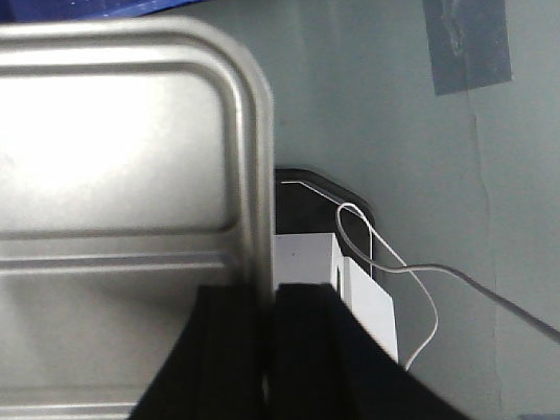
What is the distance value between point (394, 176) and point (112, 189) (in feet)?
2.977

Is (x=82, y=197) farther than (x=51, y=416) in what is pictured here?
No

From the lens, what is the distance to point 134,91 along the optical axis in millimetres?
116

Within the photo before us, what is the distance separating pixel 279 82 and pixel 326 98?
0.126 meters

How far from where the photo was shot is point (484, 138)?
96.3 cm

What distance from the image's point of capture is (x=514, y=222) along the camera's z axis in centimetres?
101.4

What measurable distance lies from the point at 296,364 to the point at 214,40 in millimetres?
72

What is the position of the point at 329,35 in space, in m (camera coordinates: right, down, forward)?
(0.092, -0.323, 0.933)

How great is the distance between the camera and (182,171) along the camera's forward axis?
0.122 metres

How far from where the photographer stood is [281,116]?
1204 mm

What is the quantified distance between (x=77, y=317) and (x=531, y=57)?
1.006m

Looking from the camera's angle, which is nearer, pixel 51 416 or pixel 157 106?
pixel 157 106

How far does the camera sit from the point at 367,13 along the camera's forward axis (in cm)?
89.8

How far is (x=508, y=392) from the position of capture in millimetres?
1470

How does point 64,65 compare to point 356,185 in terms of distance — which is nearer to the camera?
point 64,65

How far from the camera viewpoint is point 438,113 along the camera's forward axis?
0.952 metres

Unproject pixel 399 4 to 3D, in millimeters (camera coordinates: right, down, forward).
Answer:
(208, -358, 885)

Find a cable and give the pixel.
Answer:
(433,269)
